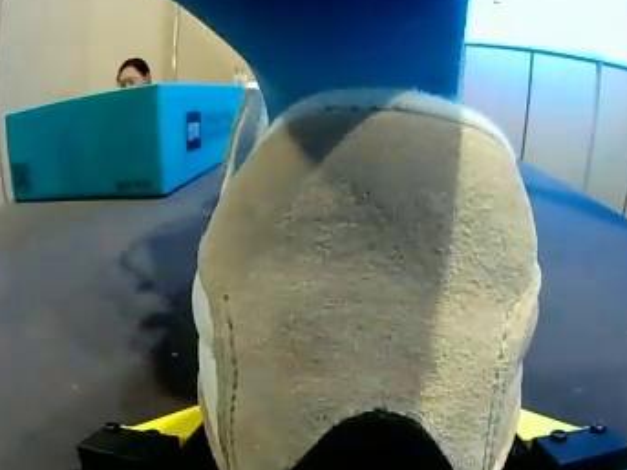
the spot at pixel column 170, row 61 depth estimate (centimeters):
262
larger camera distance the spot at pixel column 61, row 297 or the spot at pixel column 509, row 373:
spot at pixel column 61, row 297
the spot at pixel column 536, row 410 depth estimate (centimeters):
14
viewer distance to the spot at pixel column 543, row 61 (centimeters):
174
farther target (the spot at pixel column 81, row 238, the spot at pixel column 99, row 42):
spot at pixel column 99, row 42
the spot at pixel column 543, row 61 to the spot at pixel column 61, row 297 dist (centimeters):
233
